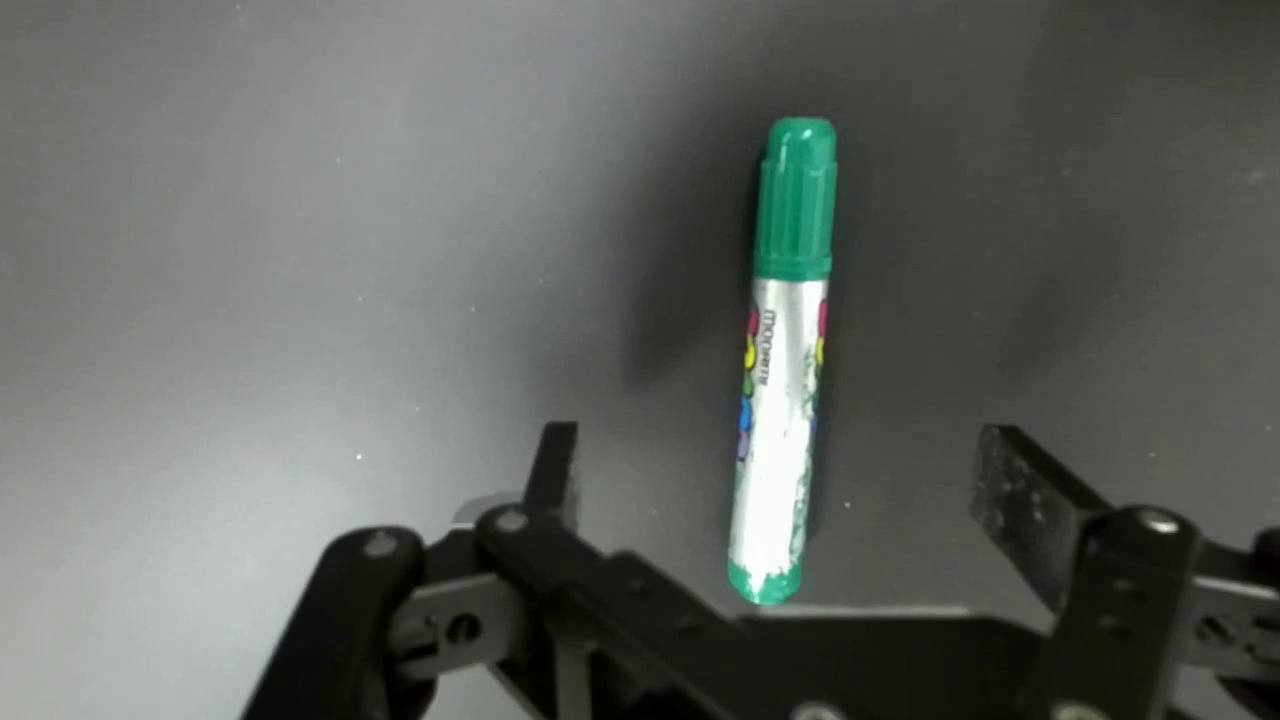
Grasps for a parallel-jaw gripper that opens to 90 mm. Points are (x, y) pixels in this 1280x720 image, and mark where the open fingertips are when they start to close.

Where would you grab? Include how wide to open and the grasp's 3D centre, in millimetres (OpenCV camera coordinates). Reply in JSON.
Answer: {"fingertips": [[693, 368], [854, 370]], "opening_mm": 40, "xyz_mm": [32, 1, 182]}

